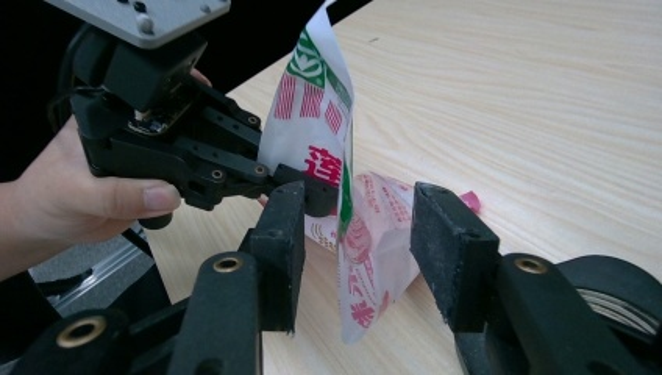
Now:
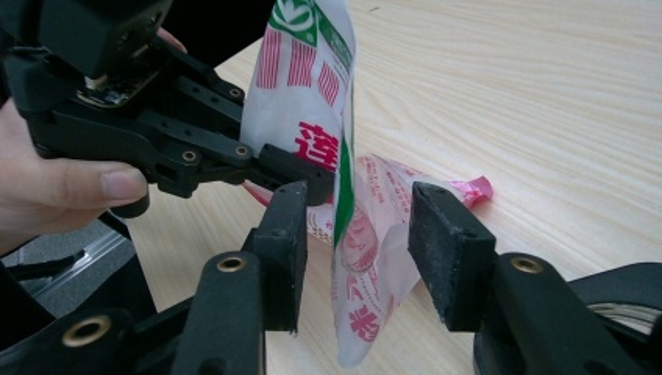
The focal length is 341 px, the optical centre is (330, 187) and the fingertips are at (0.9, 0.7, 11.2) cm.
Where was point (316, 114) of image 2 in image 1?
[323, 140]
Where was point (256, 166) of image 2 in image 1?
[272, 182]
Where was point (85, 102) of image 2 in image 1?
[134, 131]
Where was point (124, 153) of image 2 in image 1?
[162, 172]
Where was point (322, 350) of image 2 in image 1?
[327, 347]
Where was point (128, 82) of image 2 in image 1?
[167, 113]
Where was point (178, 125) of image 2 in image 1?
[207, 148]
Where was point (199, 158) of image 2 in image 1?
[224, 176]
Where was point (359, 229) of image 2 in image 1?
[358, 235]
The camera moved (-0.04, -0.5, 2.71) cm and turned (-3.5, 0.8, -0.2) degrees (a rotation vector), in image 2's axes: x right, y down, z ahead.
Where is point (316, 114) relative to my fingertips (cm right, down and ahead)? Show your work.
In image 1: (323, 140)
Lens distortion: small
Without the rotation = (323, 140) rotated by (3.5, -0.8, 0.2) degrees = (318, 119)
Parallax in y = 119 - 114 = 5 px, too small to triangulate
Depth by eye ≈ 14.4 cm
Right of the camera = (x - centre x) * depth / focal length = (316 - 330) * 14.4 / 341 = -0.6 cm
Down from the camera = (y - centre y) * depth / focal length = (114 - 187) * 14.4 / 341 = -3.1 cm
Offset = (right, down, depth) - fingertips = (-0.6, -3.1, 14.4) - (0.9, 0.7, 11.2) = (-1.5, -3.8, 3.2) cm
Between the fingers? no
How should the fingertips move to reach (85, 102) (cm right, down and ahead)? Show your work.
In image 1: (134, 131)
Lens distortion: small
Without the rotation = (134, 131) rotated by (3.5, -0.8, 0.2) degrees = (125, 108)
Parallax in x = 125 - 85 = 40 px
Pixels from centre = 125 - 330 = -205 px
Depth = (focal length * move right - pixels from centre * move ahead) / parallax = (341 * (-0.04) - (-205) * 2.71) / 40 = (-13.64 - (-555.55)) / 40 = 541.91 / 40 = 13.5 cm
Right of the camera = (x - centre x) * depth / focal length = (85 - 330) * 13.5 / 341 = -9.7 cm
Down from the camera = (y - centre y) * depth / focal length = (102 - 187) * 13.5 / 341 = -3.4 cm
Offset = (right, down, depth) - fingertips = (-9.7, -3.4, 13.5) - (0.9, 0.7, 11.2) = (-10.6, -4.1, 2.3) cm
Between the fingers? no
